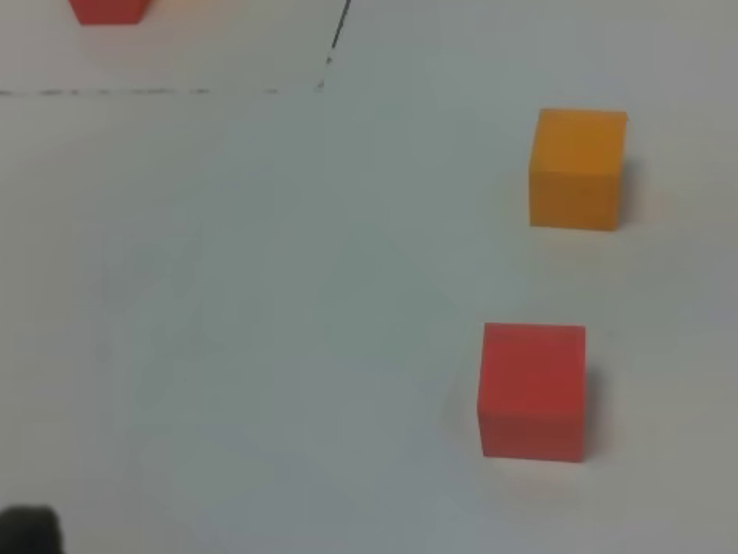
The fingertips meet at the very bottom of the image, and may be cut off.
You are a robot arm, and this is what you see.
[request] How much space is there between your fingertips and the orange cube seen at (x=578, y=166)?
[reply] 0.332 m
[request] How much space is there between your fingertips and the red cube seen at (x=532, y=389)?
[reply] 0.251 m
